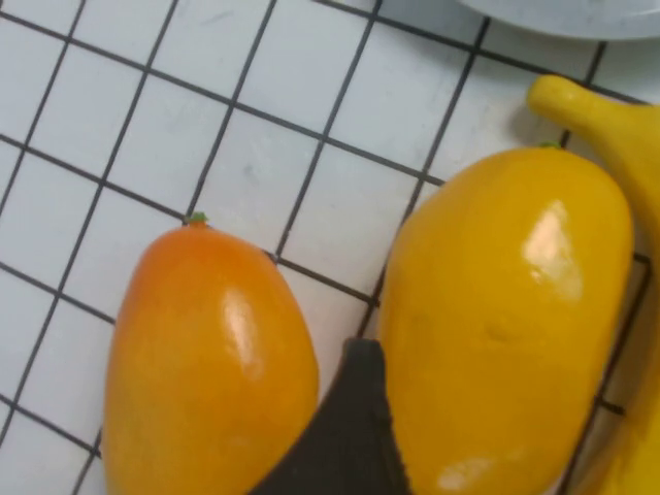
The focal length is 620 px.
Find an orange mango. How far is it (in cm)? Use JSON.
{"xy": [207, 361], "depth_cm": 17.5}
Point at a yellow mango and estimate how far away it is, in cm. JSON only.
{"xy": [505, 310], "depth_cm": 15.0}
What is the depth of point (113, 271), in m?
0.25
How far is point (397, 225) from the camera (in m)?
0.23
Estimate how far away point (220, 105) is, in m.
0.25
